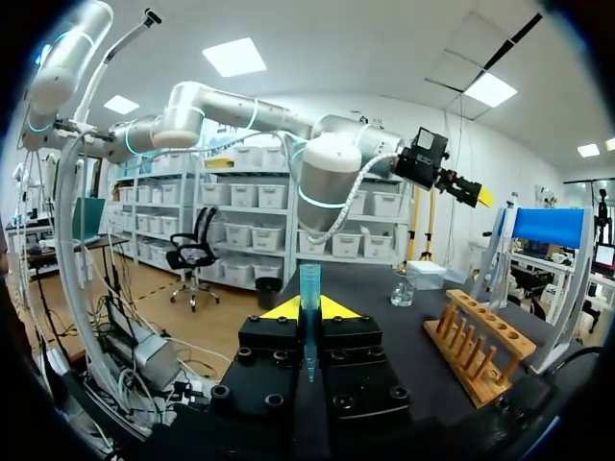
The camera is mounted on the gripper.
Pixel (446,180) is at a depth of 1.0 feet.
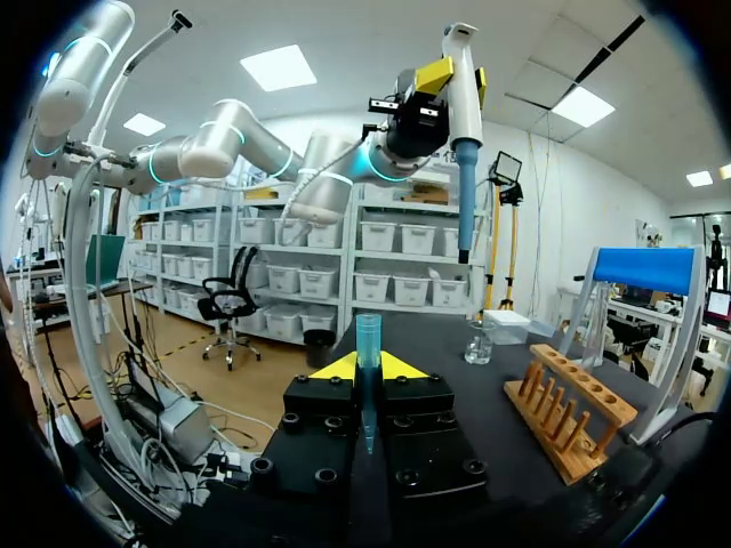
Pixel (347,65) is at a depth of 5.3 feet.
